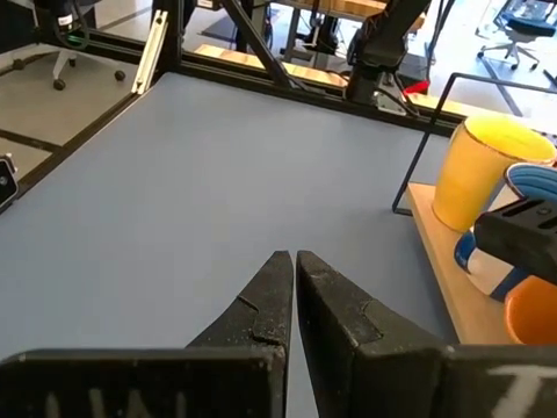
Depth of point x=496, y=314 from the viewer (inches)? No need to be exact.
About 13in
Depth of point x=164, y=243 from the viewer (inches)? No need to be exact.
About 15in
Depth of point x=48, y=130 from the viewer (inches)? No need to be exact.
About 81in
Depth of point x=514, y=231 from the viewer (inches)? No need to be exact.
About 7in
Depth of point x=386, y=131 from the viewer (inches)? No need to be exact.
About 27in
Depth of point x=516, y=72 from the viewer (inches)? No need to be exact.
About 157in
